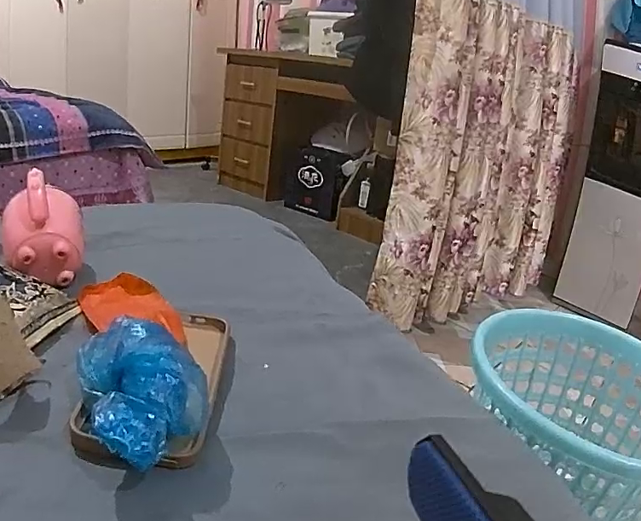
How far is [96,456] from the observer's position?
0.25 metres

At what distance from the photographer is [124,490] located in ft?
0.76

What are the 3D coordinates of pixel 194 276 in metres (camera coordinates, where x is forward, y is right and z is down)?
(0.467, -0.114, 0.015)

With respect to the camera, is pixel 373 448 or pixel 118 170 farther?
pixel 118 170

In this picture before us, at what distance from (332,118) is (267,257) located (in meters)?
2.14

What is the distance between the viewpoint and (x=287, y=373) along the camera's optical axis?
35.4cm

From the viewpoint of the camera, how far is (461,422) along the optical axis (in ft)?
1.10

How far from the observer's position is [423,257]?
134.8cm

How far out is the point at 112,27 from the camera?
2.55 meters

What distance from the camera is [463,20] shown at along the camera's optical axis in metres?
1.14

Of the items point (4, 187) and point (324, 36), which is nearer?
point (4, 187)

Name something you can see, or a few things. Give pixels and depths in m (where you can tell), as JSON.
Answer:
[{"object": "turquoise basket", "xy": [597, 401], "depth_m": 0.501}, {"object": "bag", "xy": [141, 388], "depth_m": 0.243}, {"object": "brown tray", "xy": [214, 375]}]

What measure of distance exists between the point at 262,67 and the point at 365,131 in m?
0.60

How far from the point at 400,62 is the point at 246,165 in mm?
1131

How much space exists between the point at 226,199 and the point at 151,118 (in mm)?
849

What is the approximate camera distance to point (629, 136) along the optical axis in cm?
167.8

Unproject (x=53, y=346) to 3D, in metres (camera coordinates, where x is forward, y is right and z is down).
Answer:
(0.327, -0.183, 0.060)

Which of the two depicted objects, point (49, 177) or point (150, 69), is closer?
point (49, 177)
